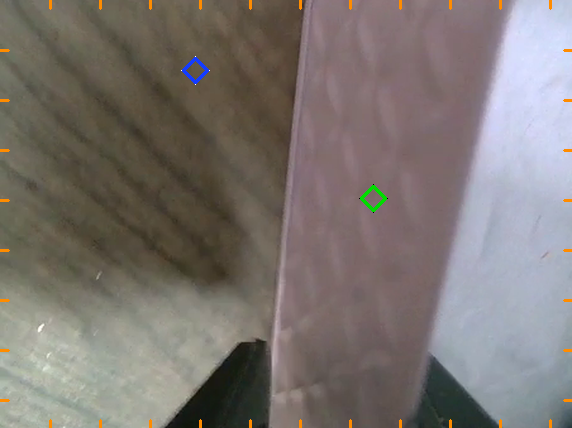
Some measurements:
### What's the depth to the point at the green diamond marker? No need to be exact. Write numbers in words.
Seventy-four millimetres.

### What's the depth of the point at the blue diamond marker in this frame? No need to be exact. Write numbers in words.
Eighty-eight millimetres.

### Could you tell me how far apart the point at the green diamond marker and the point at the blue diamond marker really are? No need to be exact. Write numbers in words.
Forty millimetres.

